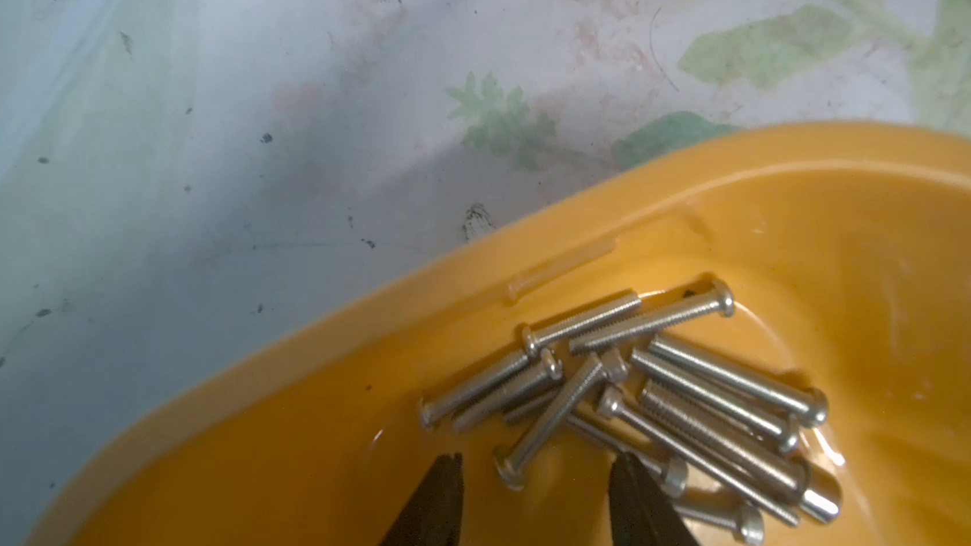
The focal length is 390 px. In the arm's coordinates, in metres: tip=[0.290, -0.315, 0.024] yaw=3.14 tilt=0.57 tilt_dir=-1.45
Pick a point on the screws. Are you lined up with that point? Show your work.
Screws: at (614, 401)
Going straight down, the gripper lands at: (536, 451)
Error right in the picture ≈ 0.020 m
Error up in the picture ≈ 0.012 m
Picture right, in the arm's axes = (cos(yaw), sin(yaw)) = (cos(3.14), sin(3.14)) = (-1.000, 0.002)
Picture up, in the arm's axes = (-sin(yaw), cos(yaw)) = (-0.002, -1.000)
Move = error right * picture right + error up * picture up = 0.020 * (-1.000, 0.002) + 0.012 * (-0.002, -1.000) = (-0.020, -0.012) m
Goal = tip + move = (0.290, -0.315) + (-0.020, -0.012) = (0.270, -0.327) m
Distance to move = sqrt((-0.020)^2 + (-0.012)^2) = 0.023 m
Lined up (within 0.02 m)? 0.023 >= 0.02, so no
